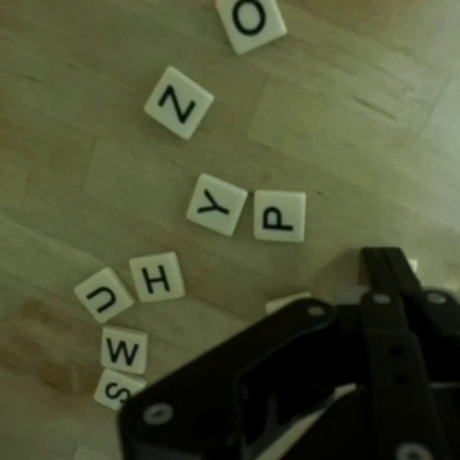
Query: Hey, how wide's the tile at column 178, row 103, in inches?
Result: 0.7
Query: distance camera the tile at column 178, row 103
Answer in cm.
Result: 16.4
